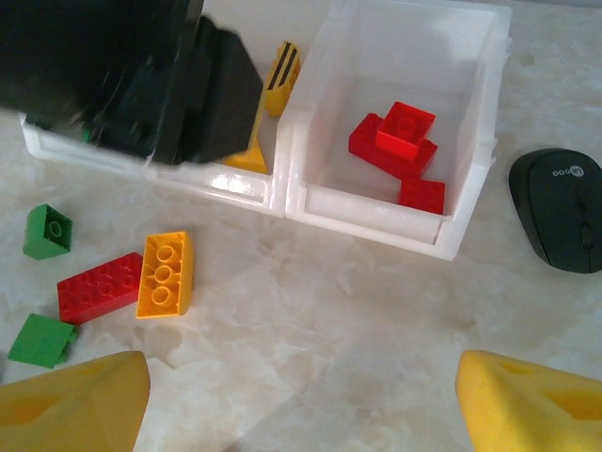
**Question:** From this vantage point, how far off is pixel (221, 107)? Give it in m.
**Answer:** 0.161 meters.

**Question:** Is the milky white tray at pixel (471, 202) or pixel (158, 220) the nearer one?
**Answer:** The milky white tray at pixel (471, 202).

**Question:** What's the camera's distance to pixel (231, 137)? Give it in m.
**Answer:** 0.176 meters.

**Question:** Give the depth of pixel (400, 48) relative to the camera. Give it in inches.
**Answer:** 12.1 inches.

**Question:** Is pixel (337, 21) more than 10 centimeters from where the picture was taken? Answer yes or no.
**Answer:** Yes.

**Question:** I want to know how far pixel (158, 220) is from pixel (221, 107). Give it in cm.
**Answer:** 18.2 centimeters.

